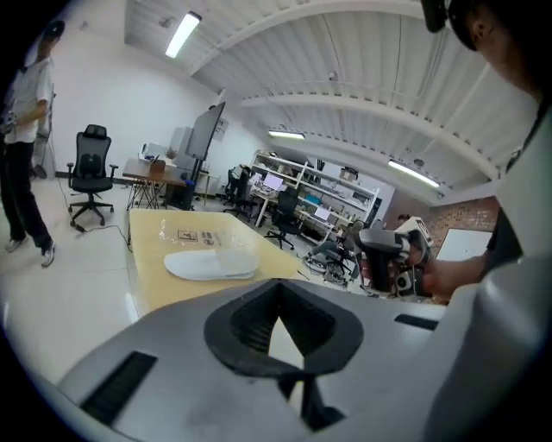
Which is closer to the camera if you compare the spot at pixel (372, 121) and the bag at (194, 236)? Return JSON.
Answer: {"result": "bag at (194, 236)"}
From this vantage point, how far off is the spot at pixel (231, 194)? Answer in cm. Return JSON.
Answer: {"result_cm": 340}
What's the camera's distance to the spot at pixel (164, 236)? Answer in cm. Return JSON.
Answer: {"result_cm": 37}
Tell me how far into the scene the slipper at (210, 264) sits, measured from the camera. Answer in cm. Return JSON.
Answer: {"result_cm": 36}
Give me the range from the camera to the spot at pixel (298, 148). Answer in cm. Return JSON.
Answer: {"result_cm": 392}
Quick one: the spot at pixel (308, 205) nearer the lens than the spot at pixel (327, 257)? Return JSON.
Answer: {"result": false}
